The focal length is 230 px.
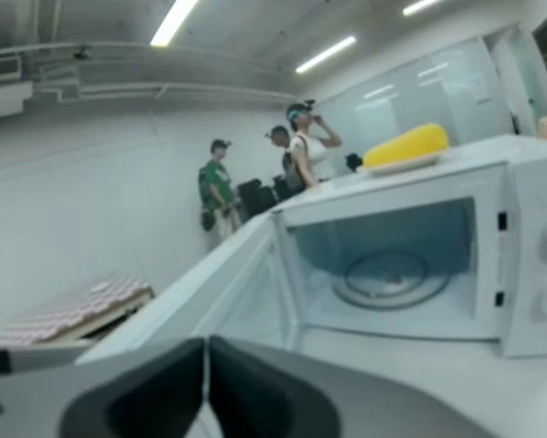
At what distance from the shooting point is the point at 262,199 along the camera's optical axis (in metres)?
3.24

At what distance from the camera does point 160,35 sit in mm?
1754

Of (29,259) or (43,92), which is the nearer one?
(29,259)

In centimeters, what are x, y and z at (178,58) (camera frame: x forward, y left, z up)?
(317.6, 142.1, 272.0)

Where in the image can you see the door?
(238,287)

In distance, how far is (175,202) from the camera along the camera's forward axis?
10.219ft

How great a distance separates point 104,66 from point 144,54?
61.6 cm

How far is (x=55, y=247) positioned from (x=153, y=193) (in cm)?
147.7

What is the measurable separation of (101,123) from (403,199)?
3464 mm

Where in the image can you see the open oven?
(428, 253)

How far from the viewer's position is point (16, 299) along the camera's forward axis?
1379mm

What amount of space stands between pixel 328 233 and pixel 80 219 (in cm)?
280.7

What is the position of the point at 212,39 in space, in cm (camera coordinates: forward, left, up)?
(339.4, 88.6, 320.4)

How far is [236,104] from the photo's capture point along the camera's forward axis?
4.49 metres

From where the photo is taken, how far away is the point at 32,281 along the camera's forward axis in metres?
1.56

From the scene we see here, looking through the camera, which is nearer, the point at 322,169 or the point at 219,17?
the point at 322,169

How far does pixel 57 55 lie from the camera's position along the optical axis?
5.202ft

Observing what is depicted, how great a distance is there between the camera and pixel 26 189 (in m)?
1.62

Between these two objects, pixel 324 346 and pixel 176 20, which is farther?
pixel 176 20
